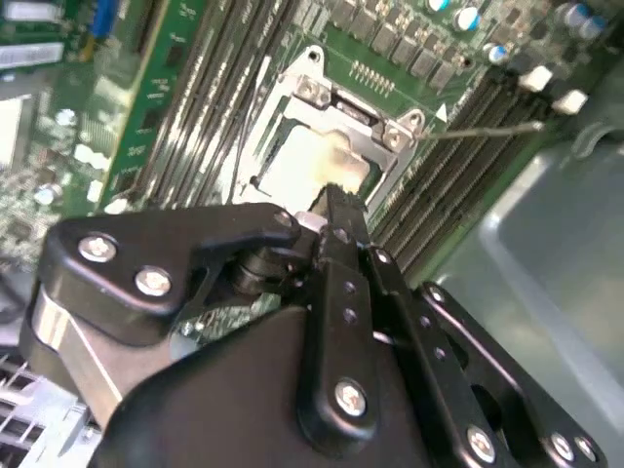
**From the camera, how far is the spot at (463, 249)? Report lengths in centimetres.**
around 21.5 cm

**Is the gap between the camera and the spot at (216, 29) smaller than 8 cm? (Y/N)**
N

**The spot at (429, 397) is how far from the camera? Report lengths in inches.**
around 2.9 in

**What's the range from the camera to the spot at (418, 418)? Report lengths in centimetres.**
around 7.3 cm

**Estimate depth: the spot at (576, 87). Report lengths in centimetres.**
around 17.7 cm

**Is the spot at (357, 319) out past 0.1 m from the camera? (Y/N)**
N

